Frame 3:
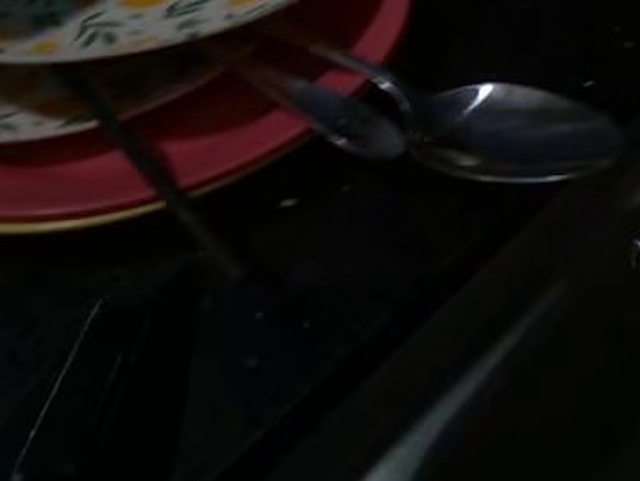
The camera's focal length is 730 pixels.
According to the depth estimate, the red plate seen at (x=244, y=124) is 23.4 cm from the camera.
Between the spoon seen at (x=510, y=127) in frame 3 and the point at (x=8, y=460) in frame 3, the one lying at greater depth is the spoon seen at (x=510, y=127) in frame 3.
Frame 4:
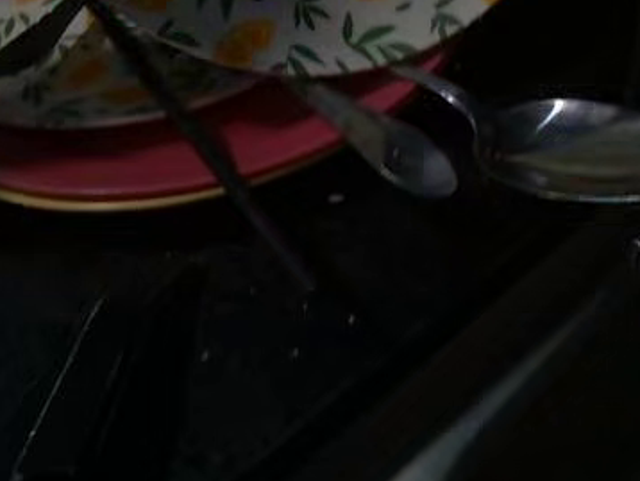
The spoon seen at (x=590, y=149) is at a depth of 19.6 cm.
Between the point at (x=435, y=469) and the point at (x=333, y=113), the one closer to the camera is the point at (x=435, y=469).
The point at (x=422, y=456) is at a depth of 18.7 cm.
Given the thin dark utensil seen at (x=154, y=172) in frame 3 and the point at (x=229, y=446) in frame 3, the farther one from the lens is the thin dark utensil seen at (x=154, y=172) in frame 3.
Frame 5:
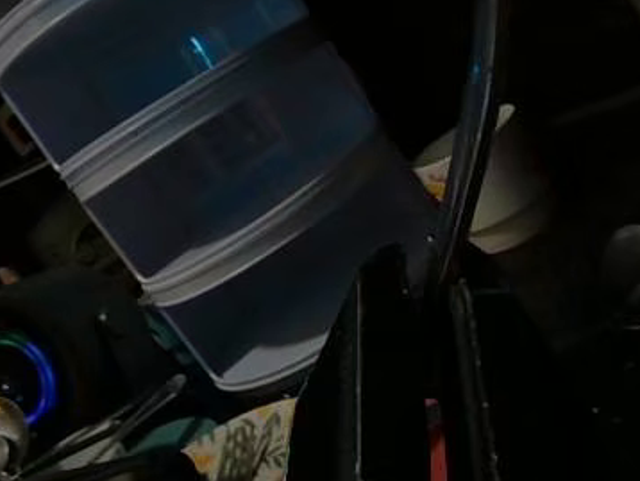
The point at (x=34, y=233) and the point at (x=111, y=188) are 42.2 cm apart.
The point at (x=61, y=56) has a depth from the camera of 49.4 cm.
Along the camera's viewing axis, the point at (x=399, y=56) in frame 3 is 26.9 cm out.
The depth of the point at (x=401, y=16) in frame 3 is 25.7 cm.
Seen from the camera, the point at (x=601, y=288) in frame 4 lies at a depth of 21.4 cm.
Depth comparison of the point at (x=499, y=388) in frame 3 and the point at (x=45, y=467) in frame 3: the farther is the point at (x=499, y=388) in frame 3.
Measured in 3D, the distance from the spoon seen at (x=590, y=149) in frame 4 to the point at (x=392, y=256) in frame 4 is 6.4 cm.
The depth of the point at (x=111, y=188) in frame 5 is 49.2 cm.
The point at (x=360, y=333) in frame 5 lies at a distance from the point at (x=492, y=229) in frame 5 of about 44.5 cm.
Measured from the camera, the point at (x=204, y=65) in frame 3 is 25.2 cm away.
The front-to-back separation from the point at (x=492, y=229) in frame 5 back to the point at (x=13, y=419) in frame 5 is 7.8 cm.
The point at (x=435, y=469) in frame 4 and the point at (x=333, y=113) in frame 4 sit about 10.7 cm from each other.
